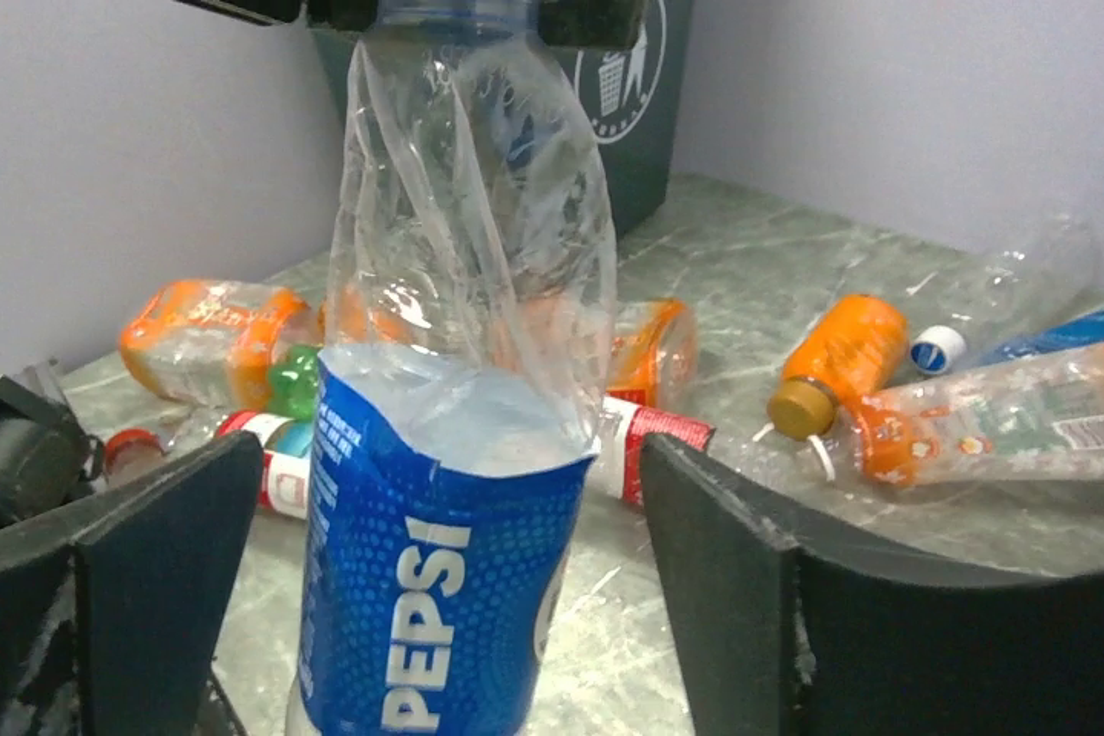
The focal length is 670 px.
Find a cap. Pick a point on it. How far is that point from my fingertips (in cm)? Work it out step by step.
Where the fingertips would meet: at (450, 448), depth ~ 14.9 cm
Cap: at (940, 344), depth ~ 47.5 cm
Forward = object depth - fingertip depth = 47.5 - 14.9 = 32.6 cm
Right of the fingertips ~ 34.0 cm
Down from the fingertips ~ -3.4 cm
Straight-line distance = sqrt(forward**2 + right**2 + down**2) = sqrt(32.6**2 + 34.0**2 + (-3.4)**2) = 47.2 cm
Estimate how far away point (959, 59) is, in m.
0.562
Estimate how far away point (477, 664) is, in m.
0.127
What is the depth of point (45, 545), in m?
0.082
